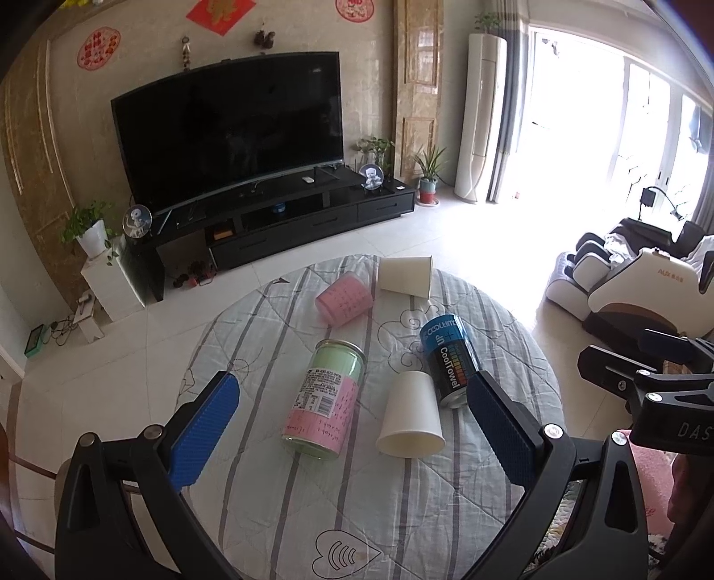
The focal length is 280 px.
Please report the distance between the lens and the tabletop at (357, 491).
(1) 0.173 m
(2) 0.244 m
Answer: (2)
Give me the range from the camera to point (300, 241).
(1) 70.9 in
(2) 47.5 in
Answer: (1)
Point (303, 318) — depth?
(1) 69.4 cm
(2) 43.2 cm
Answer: (2)
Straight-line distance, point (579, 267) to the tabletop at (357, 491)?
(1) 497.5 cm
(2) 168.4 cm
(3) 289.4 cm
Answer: (2)
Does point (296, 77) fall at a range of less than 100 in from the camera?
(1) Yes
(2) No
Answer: (1)
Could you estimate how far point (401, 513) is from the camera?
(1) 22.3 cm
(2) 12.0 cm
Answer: (1)
